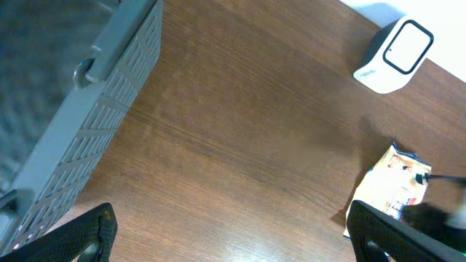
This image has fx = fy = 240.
How close are the fingertips to the grey basket @ (44, 186), distance-wise? Round it.

About 5 in

